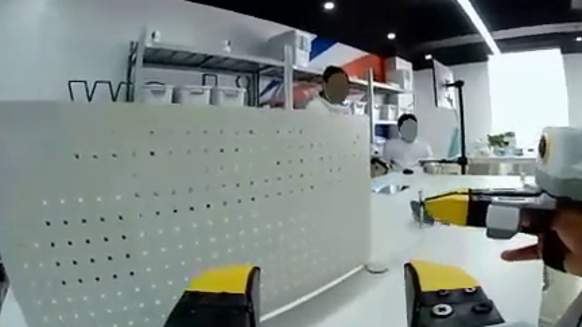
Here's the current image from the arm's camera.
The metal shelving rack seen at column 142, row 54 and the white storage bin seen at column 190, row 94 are 550 mm apart.
